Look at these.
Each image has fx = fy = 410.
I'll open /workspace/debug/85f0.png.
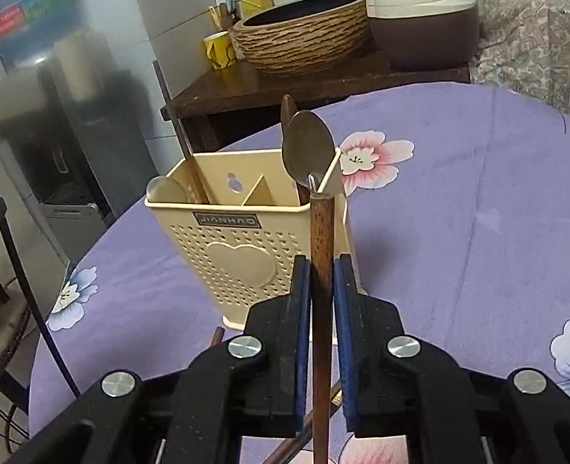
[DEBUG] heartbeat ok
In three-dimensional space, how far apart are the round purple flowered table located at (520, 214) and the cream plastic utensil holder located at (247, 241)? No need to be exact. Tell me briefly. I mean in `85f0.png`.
0.29 meters or so.

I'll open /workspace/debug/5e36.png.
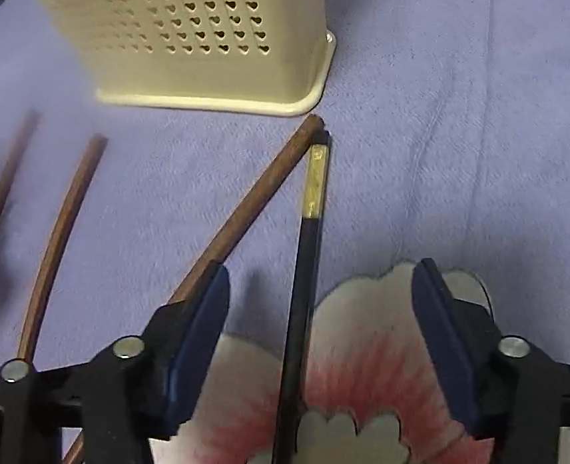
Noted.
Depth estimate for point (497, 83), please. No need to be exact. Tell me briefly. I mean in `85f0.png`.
Roughly 0.72 meters from the viewpoint.

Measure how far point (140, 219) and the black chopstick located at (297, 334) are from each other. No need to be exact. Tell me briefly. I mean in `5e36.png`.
Somewhere around 0.08 meters.

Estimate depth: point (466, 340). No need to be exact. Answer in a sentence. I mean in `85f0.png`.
The camera is 0.30 meters from point (466, 340).

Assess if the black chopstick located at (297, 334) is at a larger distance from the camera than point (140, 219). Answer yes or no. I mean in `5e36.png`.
no

